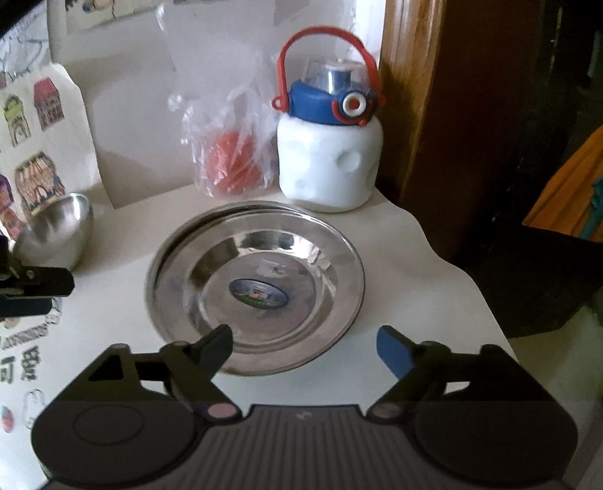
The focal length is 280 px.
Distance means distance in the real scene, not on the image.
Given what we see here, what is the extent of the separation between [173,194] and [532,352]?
50.92 inches

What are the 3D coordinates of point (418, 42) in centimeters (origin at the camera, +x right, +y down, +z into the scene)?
(11.7, -22.6, 20.3)

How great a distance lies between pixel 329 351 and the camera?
19.9 cm

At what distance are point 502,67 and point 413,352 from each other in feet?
1.35

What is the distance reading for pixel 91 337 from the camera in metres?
0.19

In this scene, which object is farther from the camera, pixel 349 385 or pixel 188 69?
pixel 188 69

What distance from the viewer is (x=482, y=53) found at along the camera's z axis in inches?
8.56

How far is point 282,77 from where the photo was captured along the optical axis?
23.0cm

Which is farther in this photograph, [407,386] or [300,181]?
[300,181]

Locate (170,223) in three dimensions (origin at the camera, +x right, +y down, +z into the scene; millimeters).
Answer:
(-151, -43, 287)

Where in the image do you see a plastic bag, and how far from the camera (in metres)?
(234, 158), 0.285 metres

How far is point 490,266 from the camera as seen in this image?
567mm

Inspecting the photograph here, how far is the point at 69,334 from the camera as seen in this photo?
18.7 cm

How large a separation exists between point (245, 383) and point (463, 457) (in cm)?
16.9

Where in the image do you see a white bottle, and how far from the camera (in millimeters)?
[328, 166], 262 millimeters

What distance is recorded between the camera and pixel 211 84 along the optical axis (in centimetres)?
26.5

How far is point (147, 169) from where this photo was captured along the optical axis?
0.30 meters

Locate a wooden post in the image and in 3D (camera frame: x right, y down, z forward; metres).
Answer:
[415, 113], at (0.123, -0.166, 0.263)

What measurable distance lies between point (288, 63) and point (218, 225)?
0.21 metres

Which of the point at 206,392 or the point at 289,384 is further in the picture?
the point at 289,384
